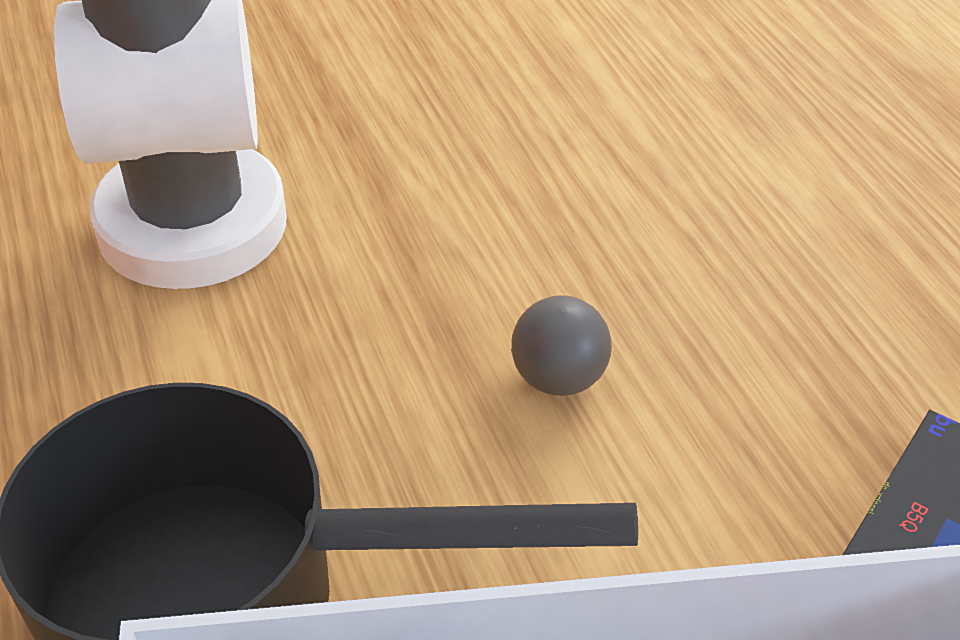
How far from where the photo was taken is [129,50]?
31.38 inches

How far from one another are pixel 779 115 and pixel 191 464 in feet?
1.931

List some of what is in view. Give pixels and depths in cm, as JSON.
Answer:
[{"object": "ball", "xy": [561, 345], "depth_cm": 78.7}]

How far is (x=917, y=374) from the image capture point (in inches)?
33.45

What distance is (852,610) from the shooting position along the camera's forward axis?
1.869ft

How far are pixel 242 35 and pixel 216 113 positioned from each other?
0.061 meters

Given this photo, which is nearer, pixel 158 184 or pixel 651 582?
pixel 651 582

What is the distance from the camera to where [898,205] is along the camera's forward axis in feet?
3.200

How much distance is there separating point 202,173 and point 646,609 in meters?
0.479

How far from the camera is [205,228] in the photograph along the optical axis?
0.898 m

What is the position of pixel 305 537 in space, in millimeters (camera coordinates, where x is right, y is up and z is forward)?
(-90, -113, 639)

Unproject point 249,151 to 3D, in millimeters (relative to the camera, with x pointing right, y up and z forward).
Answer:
(-179, 131, 962)

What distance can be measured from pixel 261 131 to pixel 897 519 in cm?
59.8

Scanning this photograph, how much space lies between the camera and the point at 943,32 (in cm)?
115.0

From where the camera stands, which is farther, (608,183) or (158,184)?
(608,183)

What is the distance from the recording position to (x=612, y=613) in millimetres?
548

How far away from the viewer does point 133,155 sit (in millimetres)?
846

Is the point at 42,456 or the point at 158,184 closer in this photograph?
the point at 42,456
